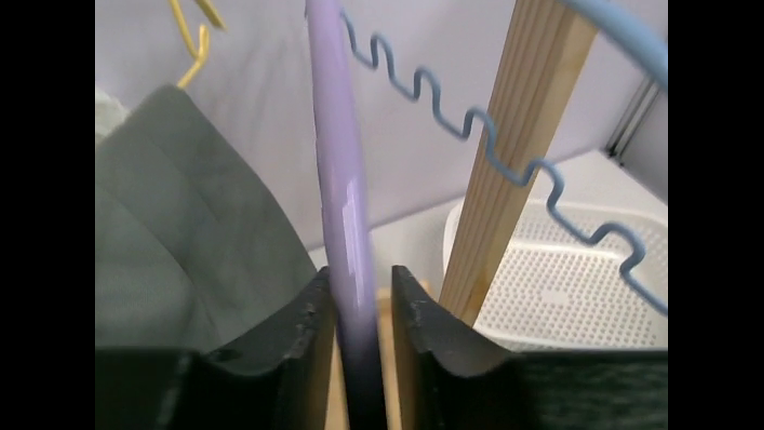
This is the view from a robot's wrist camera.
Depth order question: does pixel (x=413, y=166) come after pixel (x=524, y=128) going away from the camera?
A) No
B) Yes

B) Yes

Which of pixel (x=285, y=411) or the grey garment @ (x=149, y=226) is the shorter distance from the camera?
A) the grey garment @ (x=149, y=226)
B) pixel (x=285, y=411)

B) pixel (x=285, y=411)

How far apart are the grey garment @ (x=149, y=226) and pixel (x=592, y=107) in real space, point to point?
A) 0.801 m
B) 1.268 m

A) 0.801 m

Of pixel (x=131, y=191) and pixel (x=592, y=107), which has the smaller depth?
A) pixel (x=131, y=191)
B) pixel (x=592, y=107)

A) pixel (x=131, y=191)

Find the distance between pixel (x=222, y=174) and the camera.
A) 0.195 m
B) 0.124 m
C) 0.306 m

C) 0.306 m

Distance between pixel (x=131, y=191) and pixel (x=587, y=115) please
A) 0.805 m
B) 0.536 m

A) 0.805 m

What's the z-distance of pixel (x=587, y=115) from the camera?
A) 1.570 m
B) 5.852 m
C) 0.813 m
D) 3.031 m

C) 0.813 m

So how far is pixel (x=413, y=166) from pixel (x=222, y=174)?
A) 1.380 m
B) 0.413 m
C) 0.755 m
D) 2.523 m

B) 0.413 m

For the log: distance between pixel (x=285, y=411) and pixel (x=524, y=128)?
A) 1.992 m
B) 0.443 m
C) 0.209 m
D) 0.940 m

C) 0.209 m

